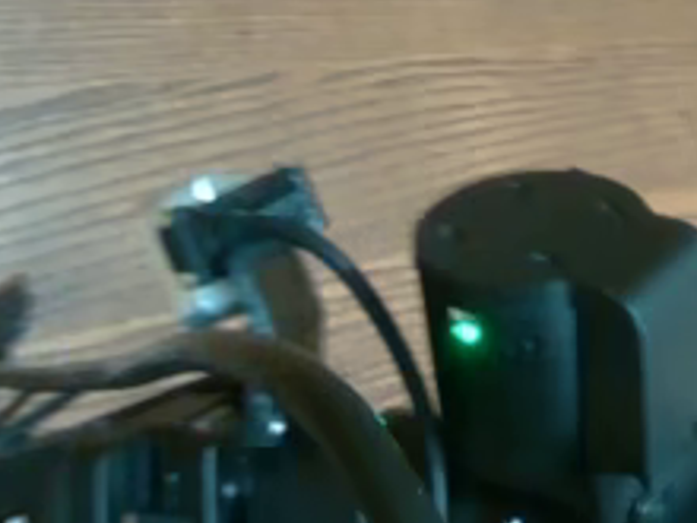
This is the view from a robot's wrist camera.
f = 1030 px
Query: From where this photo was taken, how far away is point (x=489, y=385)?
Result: 23.7 cm
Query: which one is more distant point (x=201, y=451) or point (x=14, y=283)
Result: Point (x=14, y=283)
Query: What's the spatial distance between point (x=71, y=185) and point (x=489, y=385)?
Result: 33.3 cm
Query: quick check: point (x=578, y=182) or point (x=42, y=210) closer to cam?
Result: Point (x=578, y=182)
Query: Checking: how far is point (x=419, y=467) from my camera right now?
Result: 27.2 cm
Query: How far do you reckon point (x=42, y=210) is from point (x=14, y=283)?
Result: 3.8 cm
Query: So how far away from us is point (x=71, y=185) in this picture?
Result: 51.9 cm
